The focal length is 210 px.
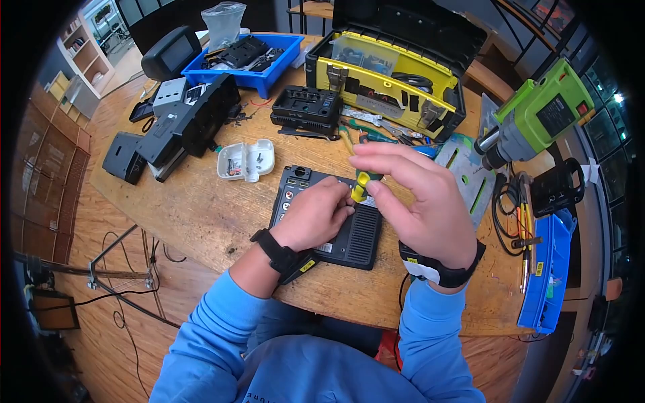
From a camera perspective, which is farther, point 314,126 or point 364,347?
point 364,347

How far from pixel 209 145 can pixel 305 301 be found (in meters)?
0.401

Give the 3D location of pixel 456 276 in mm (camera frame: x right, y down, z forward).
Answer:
(141, 72, 179)

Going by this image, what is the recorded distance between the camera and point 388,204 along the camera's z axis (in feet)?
0.626

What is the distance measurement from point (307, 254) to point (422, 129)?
380 mm

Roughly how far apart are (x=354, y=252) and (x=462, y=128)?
495 mm

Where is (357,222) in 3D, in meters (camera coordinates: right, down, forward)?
(0.054, 0.023, 0.346)

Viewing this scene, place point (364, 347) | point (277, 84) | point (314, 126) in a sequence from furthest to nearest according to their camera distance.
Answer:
point (364, 347) → point (277, 84) → point (314, 126)

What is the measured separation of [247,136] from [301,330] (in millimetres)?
524

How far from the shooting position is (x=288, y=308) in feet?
1.637

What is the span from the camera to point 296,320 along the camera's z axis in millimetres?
505

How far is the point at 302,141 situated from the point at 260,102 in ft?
0.552

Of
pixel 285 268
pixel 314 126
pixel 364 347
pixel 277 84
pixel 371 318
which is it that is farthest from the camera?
pixel 364 347

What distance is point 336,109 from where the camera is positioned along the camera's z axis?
40.1 cm

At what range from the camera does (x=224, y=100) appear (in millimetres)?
395

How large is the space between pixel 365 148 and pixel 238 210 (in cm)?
28.5

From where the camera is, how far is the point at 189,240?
0.360m

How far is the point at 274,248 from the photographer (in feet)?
0.830

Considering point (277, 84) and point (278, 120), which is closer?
point (278, 120)

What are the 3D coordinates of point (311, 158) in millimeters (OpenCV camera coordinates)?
(-27, -103, 413)

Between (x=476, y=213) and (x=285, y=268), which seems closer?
(x=285, y=268)

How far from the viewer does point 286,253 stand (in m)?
0.253

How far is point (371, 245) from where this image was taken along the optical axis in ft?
1.114
